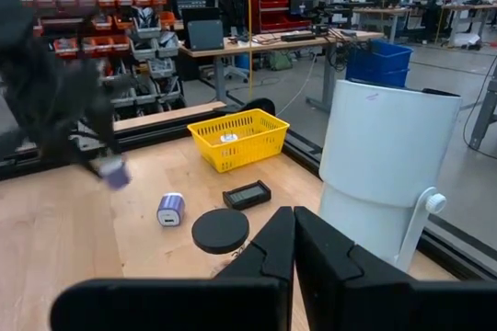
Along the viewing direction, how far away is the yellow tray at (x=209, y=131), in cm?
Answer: 57.0 cm.
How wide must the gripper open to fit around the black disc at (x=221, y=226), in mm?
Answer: 47 mm.
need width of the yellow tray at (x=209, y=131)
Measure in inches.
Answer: 6.2 in.
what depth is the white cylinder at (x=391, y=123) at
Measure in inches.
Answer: 9.0 in.
